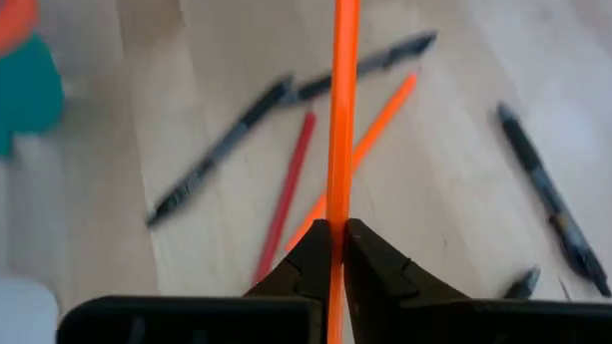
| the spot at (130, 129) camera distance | 222mm |
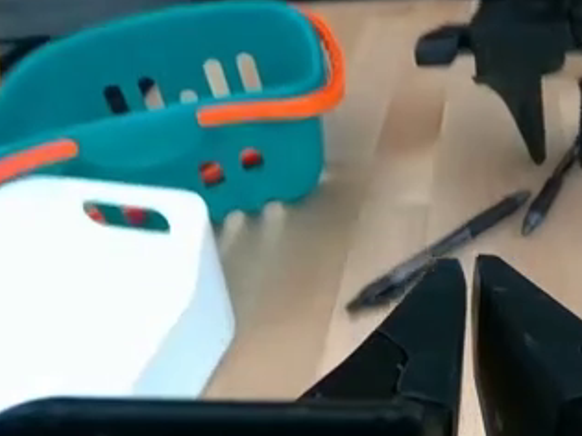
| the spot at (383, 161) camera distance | 440mm |
